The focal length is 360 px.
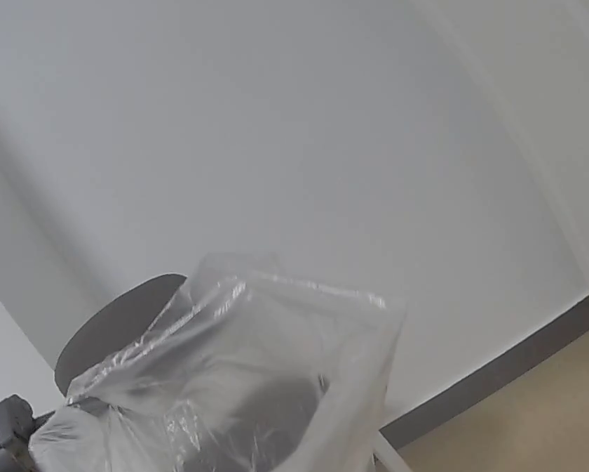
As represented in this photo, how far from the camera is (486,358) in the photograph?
83.2cm

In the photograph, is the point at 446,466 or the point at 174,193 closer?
the point at 446,466

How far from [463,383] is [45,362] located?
105.8 cm

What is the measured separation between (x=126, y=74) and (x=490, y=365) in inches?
48.10

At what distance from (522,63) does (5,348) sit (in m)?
1.152

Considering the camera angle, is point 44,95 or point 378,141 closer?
point 378,141

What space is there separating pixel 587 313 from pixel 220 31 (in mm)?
1166

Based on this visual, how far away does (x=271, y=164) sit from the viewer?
881 millimetres

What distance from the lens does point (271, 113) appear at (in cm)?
86.7

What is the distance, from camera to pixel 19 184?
101.1cm

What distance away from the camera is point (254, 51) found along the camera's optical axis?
857mm

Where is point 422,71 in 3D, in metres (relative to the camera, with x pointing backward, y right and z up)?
(-0.793, 0.275, 0.382)

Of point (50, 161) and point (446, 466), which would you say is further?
point (50, 161)

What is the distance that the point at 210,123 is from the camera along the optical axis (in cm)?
89.6

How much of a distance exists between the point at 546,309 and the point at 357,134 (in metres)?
0.643

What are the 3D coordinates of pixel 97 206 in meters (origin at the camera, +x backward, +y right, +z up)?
(-0.973, -0.543, 0.104)

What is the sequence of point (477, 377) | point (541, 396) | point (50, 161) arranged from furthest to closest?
point (50, 161)
point (477, 377)
point (541, 396)

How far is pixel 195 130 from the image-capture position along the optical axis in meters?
0.904

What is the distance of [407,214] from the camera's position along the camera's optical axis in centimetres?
83.6

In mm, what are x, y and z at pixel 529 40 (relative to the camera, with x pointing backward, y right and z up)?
(-377, 266, 253)

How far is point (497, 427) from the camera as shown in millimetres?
709

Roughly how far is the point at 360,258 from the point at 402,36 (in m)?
0.525

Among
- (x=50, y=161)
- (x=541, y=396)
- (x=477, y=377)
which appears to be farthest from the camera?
(x=50, y=161)
